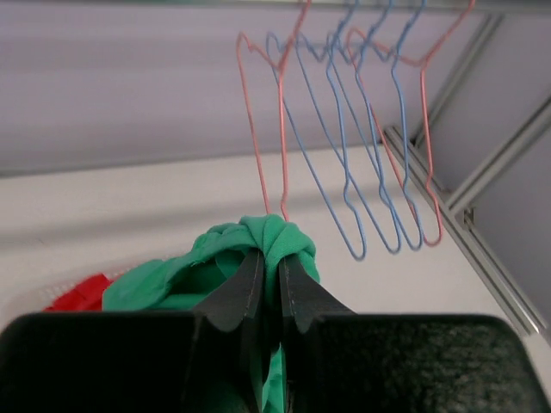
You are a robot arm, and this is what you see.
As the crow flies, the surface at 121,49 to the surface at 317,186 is 499 millimeters.
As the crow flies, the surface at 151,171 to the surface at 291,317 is 780 millimeters.
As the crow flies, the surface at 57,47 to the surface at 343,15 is 523 millimeters.
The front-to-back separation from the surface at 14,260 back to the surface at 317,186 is 222 millimeters.
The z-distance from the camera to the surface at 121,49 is 599 millimeters.
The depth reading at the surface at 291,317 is 72 millimeters.
